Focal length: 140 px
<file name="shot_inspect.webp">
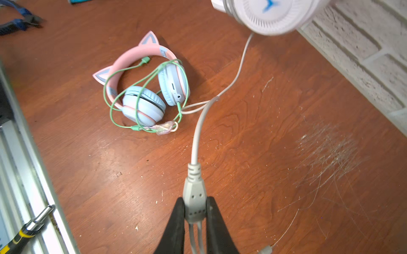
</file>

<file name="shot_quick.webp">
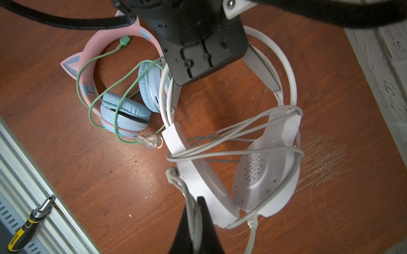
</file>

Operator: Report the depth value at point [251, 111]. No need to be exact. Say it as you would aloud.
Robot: Thirty-one centimetres.
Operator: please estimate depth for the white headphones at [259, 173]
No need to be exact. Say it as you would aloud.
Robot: Seventeen centimetres.
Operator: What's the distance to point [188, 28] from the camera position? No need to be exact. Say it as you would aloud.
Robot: Nine centimetres.
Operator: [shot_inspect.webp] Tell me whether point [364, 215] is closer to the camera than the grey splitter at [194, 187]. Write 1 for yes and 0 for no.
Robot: 0
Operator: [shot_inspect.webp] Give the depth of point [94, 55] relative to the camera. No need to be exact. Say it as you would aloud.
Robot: Thirty-eight centimetres.
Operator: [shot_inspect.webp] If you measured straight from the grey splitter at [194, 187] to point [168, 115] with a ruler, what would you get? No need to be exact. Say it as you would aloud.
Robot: Twenty-seven centimetres.
